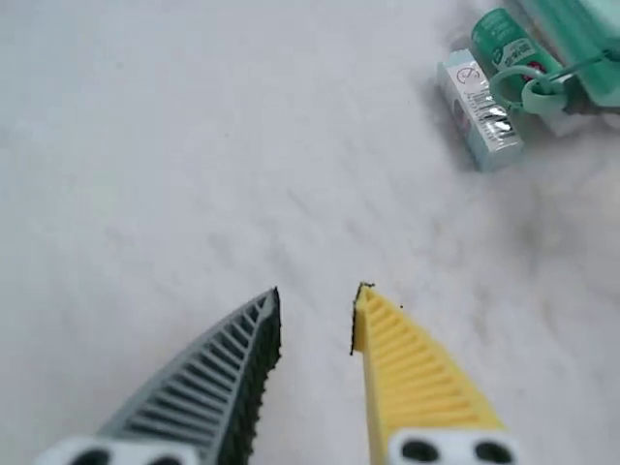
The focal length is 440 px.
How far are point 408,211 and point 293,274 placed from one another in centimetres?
6.1

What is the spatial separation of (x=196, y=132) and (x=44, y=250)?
0.331 feet

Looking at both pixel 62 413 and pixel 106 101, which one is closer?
pixel 62 413

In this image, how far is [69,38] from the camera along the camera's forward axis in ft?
0.984

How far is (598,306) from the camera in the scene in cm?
17.3

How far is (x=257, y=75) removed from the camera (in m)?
0.256

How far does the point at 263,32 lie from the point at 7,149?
0.171 metres

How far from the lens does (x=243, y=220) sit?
0.709 ft

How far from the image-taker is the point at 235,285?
20.2 centimetres

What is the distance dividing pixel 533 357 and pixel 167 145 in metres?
0.207

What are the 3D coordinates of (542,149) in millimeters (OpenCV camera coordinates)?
(107, -39, 205)

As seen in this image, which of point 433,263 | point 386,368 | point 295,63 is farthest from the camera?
point 295,63

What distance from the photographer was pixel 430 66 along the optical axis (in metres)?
0.237

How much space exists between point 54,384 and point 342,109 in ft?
0.629

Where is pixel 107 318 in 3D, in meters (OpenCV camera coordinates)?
(-0.096, 0.040, 0.206)

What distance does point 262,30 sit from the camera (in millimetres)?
271

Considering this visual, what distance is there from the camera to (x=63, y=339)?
8.10 inches

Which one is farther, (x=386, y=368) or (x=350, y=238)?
(x=350, y=238)

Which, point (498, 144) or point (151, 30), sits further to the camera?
point (151, 30)

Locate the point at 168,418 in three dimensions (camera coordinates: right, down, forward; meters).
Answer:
(-0.027, 0.035, 0.083)

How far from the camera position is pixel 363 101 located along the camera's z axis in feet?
0.769

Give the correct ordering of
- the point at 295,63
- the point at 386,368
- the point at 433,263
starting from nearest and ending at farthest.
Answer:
the point at 386,368 → the point at 433,263 → the point at 295,63

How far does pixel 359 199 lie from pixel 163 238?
0.100 meters
